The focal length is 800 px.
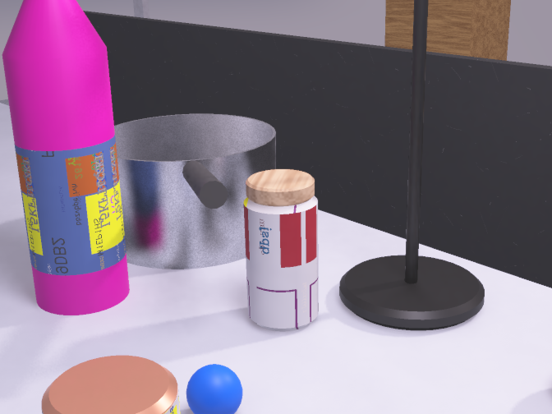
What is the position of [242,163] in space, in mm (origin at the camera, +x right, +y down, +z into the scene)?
(-33, -43, 798)

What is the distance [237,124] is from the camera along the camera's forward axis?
0.941m

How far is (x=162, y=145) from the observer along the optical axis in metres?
0.959

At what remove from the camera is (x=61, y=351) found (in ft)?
2.166

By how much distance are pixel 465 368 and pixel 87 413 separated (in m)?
0.350

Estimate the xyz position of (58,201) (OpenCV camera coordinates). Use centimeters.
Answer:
(-18.7, -0.5, 68.4)

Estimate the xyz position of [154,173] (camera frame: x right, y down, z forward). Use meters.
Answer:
(-0.118, -0.032, 0.776)

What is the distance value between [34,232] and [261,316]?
0.705 feet

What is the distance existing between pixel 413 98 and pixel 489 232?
0.521 m

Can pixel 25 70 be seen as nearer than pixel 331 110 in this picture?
Yes

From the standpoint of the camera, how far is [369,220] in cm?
131.6

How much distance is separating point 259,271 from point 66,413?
31.5 cm

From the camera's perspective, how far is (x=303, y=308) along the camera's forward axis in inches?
26.69

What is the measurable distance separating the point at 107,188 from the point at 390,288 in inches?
10.51

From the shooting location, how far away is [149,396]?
1.240 feet

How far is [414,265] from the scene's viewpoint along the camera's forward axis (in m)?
0.722

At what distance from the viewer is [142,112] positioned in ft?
5.753

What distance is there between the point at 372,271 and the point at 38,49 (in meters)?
0.358

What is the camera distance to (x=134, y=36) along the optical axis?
170.3 centimetres
